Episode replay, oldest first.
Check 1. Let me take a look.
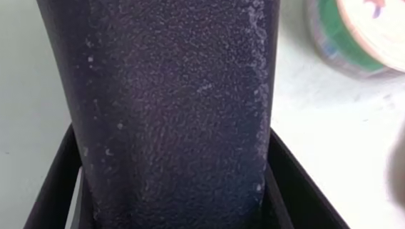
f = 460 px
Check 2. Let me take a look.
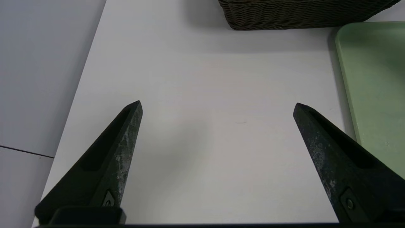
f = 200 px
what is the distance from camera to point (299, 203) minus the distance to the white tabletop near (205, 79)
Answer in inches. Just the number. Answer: -3.2
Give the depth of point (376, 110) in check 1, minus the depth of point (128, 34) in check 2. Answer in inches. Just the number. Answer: -6.6
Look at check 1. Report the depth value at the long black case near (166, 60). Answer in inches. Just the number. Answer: 3.0
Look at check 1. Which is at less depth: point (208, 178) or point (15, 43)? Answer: point (208, 178)
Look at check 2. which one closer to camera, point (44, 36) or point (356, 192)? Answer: point (356, 192)
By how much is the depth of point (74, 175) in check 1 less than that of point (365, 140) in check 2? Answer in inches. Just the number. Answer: 6.7
